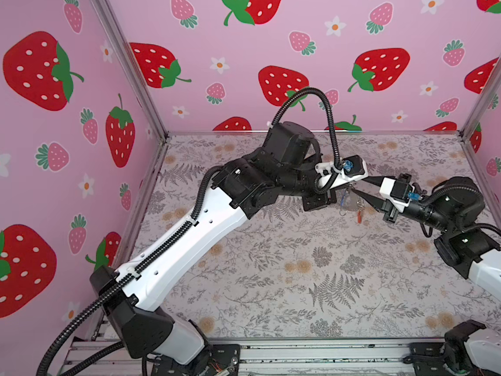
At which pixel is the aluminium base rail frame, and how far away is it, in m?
(335, 372), 0.744 m
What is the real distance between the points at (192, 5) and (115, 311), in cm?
81.8
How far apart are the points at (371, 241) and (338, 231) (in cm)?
10.4
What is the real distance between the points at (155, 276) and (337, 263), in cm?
60.1
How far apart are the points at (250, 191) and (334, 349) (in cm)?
55.3
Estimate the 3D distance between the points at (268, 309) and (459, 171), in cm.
79.5
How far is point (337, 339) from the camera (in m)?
0.787
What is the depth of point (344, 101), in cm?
117.2
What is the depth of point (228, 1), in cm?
89.8
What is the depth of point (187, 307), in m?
0.842
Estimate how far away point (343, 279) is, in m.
0.886
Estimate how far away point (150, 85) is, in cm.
111.0
